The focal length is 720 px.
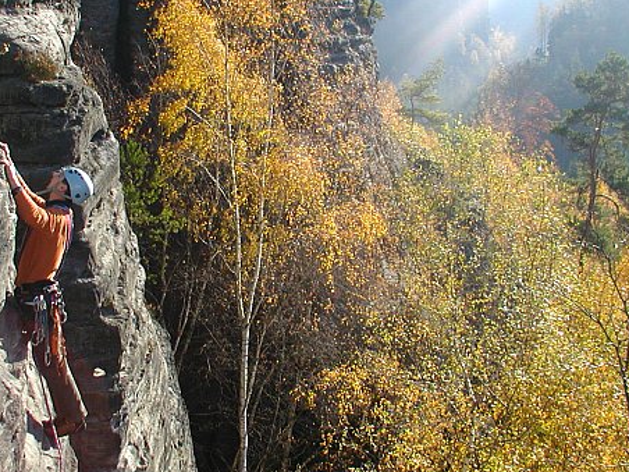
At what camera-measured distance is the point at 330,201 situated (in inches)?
729

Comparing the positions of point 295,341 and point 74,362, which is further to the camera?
point 295,341

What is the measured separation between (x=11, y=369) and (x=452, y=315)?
11791mm

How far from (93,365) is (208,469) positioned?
413 inches

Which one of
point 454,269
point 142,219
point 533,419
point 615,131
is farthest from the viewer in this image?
point 615,131

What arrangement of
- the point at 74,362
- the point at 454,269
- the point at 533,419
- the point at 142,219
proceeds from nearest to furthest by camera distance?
the point at 74,362 → the point at 533,419 → the point at 142,219 → the point at 454,269

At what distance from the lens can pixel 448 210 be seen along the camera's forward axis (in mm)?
27916

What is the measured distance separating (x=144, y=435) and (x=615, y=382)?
25.4 ft

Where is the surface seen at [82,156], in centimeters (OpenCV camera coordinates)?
(-302, -103, 922)

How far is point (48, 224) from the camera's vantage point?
7.37 meters

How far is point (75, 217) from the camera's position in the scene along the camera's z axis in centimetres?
902

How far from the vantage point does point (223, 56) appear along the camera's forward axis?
14.8m

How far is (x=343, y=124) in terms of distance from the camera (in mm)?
20742

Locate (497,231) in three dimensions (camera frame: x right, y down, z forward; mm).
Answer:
(6408, -179, 26016)

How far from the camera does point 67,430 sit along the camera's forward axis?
26.7ft

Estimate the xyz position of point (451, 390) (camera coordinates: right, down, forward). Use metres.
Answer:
(2.69, 3.04, 14.76)

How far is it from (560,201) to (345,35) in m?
17.9

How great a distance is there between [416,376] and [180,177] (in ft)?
22.8

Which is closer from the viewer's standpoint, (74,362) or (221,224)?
(74,362)

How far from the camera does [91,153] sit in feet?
31.6

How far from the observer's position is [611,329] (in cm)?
1189

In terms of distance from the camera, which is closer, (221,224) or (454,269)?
(221,224)

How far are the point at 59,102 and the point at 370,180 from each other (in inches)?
560
